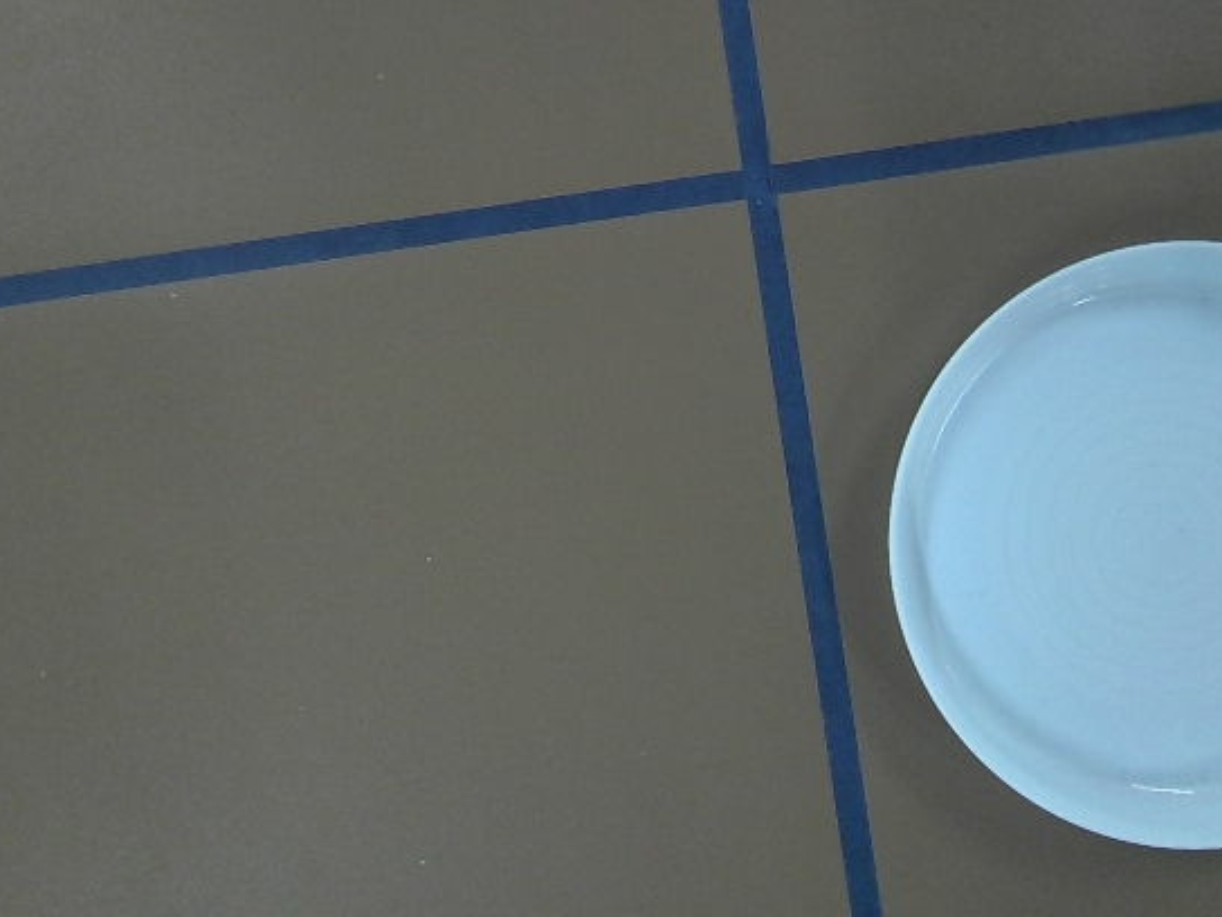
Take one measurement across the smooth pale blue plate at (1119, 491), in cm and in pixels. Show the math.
Real span ~ 18.8 cm
Opposite edges: (1115, 252), (1115, 837)
Span in the image = 837 - 252 = 585 px
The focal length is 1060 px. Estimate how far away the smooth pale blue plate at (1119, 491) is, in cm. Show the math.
Distance = focal length * real span / span in the image = 1060 * 18.8 / 585 = 34.1 cm
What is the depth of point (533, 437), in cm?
36.0
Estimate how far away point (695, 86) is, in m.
0.36
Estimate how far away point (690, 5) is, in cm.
36.2
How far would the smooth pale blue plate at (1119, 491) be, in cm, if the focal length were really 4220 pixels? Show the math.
Distance = focal length * real span / span in the image = 4220 * 18.8 / 585 = 135.6 cm
